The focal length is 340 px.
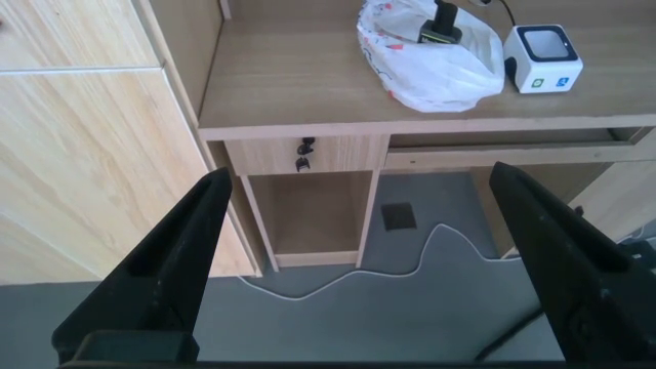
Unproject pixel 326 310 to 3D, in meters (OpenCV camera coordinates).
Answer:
(-0.006, 0.367, 1.057)

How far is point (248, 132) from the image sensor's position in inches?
21.88

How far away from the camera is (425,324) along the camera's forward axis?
1.05 metres

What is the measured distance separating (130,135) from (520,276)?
119.9cm

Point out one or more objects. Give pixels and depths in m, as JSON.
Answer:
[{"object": "bag", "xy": [431, 56], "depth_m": 0.522}]

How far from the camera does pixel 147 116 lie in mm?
518

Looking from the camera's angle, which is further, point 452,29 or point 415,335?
point 415,335

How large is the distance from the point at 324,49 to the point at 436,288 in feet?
2.70

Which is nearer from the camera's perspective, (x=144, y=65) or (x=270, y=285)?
(x=144, y=65)

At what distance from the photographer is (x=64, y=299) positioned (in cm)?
104.2

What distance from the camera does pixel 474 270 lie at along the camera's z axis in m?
1.15

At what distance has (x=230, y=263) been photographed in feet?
3.10

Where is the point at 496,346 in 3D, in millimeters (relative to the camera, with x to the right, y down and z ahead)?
(507, 467, 1026)

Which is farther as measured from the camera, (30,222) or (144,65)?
(30,222)

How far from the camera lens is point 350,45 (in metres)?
0.67

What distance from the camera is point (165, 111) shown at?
51.3cm

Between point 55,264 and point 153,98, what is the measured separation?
0.69 meters

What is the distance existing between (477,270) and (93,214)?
1.11m
